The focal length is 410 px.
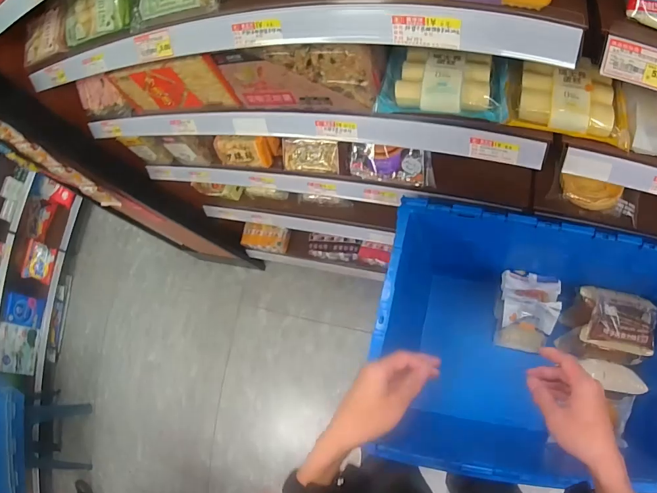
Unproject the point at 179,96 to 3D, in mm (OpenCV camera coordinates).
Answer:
(-253, -246, 601)

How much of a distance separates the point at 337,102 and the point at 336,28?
0.129 meters

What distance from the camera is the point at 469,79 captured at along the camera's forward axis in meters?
0.471

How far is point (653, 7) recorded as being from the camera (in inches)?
8.90

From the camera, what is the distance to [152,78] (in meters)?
0.570

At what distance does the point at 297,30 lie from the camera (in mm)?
434

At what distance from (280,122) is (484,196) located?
1.189ft

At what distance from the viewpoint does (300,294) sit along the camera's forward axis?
60.76 inches

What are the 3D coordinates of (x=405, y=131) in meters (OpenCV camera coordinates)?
(0.100, -0.156, 0.522)

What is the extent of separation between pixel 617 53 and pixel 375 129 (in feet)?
1.091

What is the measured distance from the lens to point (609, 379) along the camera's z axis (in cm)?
63.9

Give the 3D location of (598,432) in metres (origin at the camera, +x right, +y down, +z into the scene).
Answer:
(0.256, 0.180, 0.296)

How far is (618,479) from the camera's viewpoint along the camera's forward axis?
10.52 inches

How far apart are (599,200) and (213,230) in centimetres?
122.3

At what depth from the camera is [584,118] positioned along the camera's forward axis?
0.400 meters

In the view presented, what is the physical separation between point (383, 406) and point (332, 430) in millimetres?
56

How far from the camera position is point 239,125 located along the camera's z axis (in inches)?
24.50

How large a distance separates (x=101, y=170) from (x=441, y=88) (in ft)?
3.132
